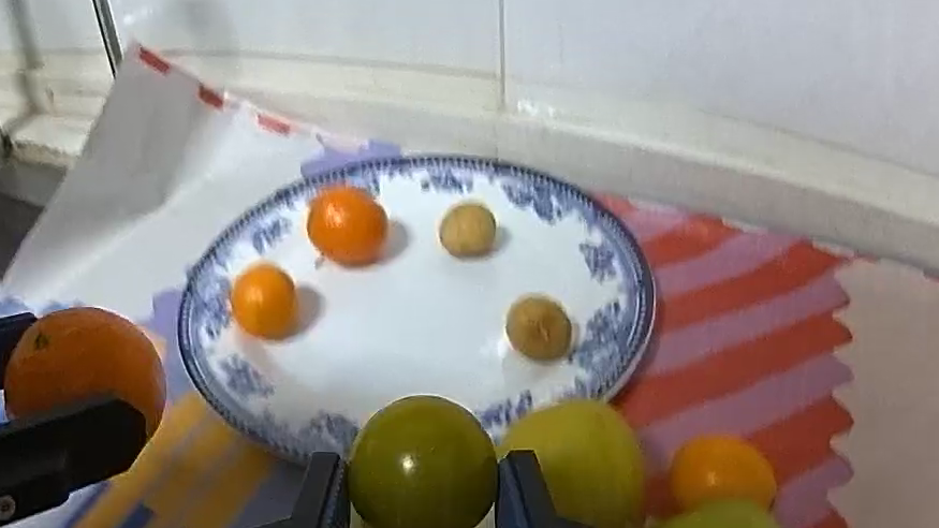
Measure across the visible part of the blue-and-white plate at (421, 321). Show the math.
Actual size ≈ 21.6 cm
Edges: (178, 329), (650, 272)
Size in the image = √((650 − 178)² + (329 − 272)²) = 475 px
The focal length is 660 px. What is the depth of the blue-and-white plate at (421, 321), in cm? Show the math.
Depth = focal length × actual size ÷ size in the image = 660 × 21.6 ÷ 475 = 30.0 cm
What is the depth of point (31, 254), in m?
0.36
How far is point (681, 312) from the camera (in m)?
0.29
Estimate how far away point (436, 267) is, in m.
0.32
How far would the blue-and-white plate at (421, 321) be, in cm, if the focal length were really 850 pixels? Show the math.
Depth = focal length × actual size ÷ size in the image = 850 × 21.6 ÷ 475 = 38.7 cm
